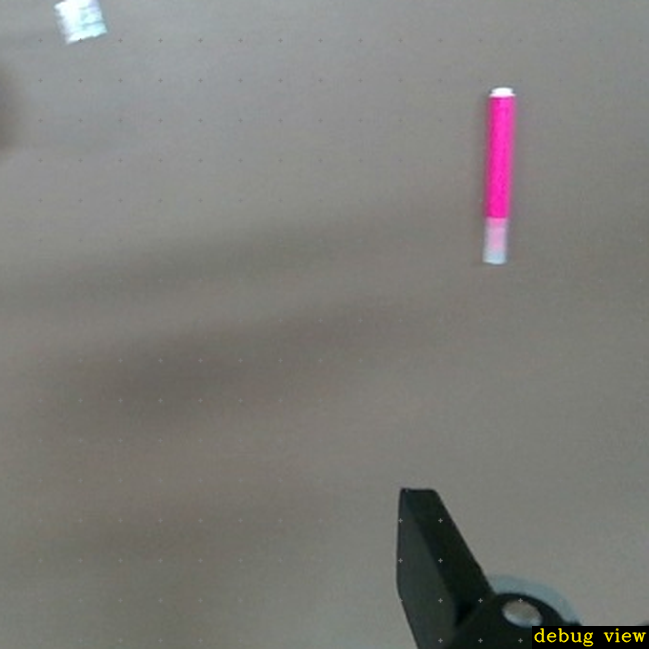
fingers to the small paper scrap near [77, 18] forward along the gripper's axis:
0.37 meters
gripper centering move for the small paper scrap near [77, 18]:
0.10 meters to the left; 0.18 meters up
